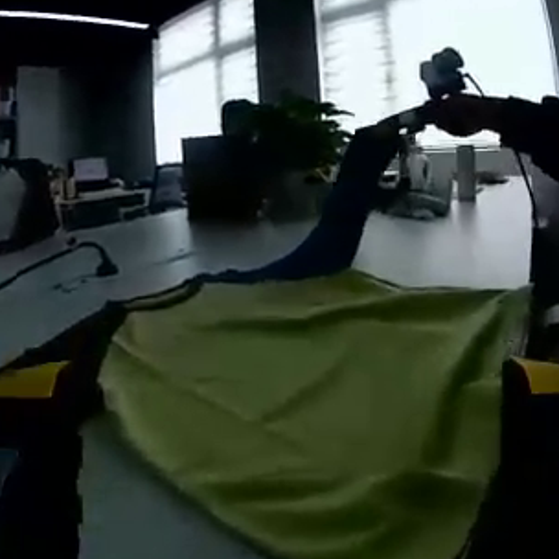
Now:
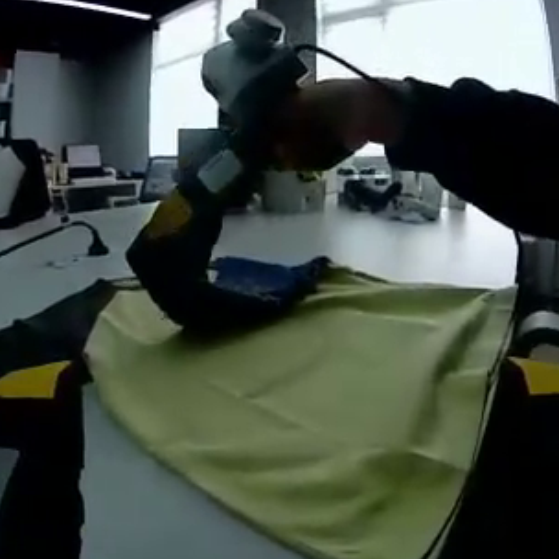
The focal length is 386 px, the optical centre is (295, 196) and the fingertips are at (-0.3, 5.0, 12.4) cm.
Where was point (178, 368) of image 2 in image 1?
[192, 394]
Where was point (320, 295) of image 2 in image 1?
[334, 305]
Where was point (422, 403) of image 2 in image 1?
[438, 418]
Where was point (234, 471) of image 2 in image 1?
[251, 502]
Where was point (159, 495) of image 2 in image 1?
[176, 529]
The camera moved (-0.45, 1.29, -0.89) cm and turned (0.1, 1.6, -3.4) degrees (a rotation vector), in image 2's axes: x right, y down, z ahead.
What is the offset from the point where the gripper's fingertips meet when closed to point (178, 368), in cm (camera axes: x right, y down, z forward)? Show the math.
Same point in image 1: (192, 394)
Lens distortion: too large to triangulate
Estimated depth ≈ 25.5 cm
Right of the camera ≈ -8.6 cm
Down from the camera ≈ 12.7 cm
Offset = (right, down, depth) - fingertips = (-8.6, 12.7, 25.5) - (-0.3, 5.0, 12.4) = (-8.3, 7.7, 13.1) cm
Between the fingers? no
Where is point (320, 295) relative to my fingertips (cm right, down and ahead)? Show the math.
Same point in image 1: (334, 305)
Lens distortion: too large to triangulate
Estimated depth ≈ 38.3 cm
Right of the camera ≈ 2.5 cm
Down from the camera ≈ 10.0 cm
Offset = (right, down, depth) - fingertips = (2.5, 10.0, 38.3) - (-0.3, 5.0, 12.4) = (2.8, 5.0, 25.9) cm
Between the fingers? no
